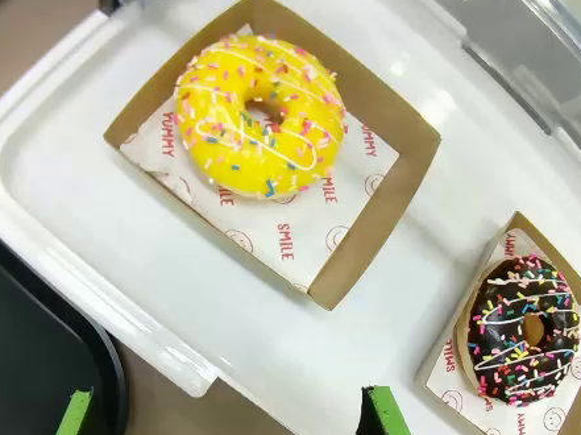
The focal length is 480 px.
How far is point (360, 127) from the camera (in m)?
0.284
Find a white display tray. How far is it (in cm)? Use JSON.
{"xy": [96, 226], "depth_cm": 23.9}
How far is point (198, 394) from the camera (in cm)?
22.0
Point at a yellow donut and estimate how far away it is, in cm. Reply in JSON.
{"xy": [260, 160], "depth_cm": 23.0}
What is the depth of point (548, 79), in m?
0.290
